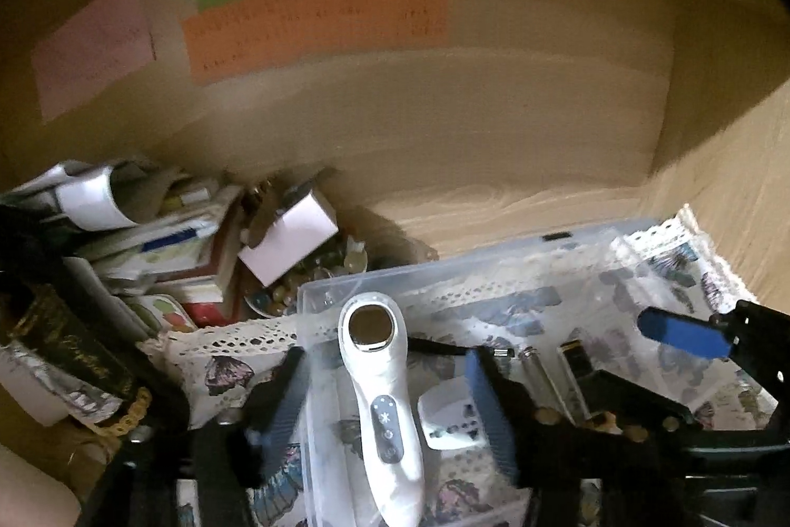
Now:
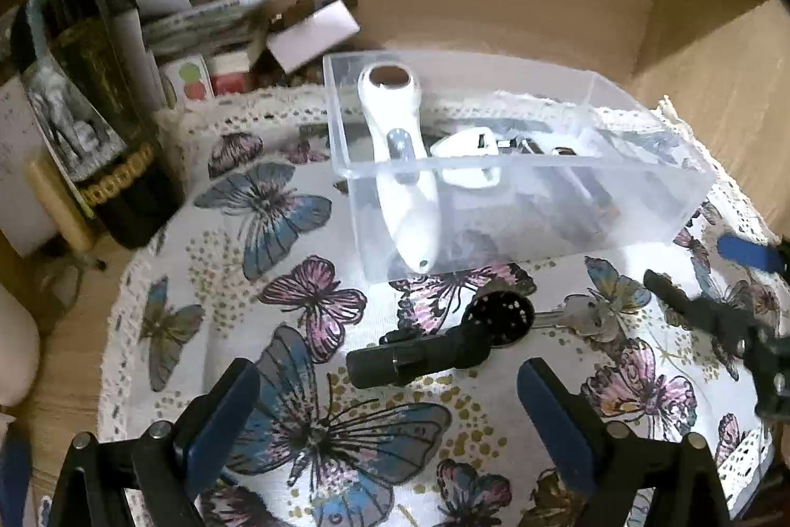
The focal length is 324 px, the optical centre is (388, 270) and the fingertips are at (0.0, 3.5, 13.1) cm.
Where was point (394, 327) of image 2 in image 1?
out of view
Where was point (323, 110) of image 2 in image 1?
[308, 335]
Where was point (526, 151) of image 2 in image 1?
[525, 365]
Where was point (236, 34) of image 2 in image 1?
[199, 268]
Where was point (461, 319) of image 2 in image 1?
out of view
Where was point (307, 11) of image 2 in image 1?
[278, 211]
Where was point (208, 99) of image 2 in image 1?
[189, 328]
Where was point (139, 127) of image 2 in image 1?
[129, 379]
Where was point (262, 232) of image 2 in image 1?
[266, 483]
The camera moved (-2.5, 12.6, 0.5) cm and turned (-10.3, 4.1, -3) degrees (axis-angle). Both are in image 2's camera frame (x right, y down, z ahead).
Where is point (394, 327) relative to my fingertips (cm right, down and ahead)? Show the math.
Same point in image 1: out of view, so can't triangulate
Depth by eye ≈ 15.0 cm
Right of the camera = (x - centre x) * depth / focal length = (394 - 388) * 15.0 / 324 = 0.3 cm
Down from the camera = (y - centre y) * depth / focal length = (327 - 270) * 15.0 / 324 = 2.6 cm
Offset = (right, down, depth) - fingertips = (0.3, 2.6, 15.0) - (0.0, 3.5, 13.1) = (0.3, -0.9, 1.9) cm
Between the fingers? no
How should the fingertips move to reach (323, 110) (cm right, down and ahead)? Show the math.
Same point in image 1: (308, 335)
Lens distortion: too large to triangulate
Depth by eye ≈ 22.7 cm
Right of the camera ≈ -5.1 cm
Down from the camera ≈ -12.5 cm
Offset = (right, down, depth) - fingertips = (-5.1, -12.5, 22.7) - (0.0, 3.5, 13.1) = (-5.1, -16.0, 9.6) cm
Between the fingers? no
